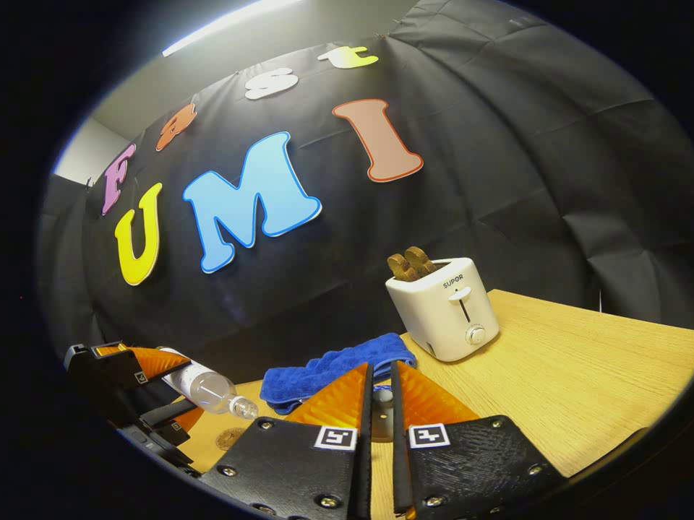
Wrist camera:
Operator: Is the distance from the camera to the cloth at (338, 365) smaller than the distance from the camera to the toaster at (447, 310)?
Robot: Nope
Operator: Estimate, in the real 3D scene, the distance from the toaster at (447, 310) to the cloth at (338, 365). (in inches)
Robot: 9.2 inches
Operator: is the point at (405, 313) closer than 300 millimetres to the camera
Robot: Nope
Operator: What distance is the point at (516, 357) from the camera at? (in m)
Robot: 0.220 metres
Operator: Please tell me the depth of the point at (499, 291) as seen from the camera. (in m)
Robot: 0.490 metres
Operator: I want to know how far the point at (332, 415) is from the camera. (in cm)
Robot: 7.9 centimetres
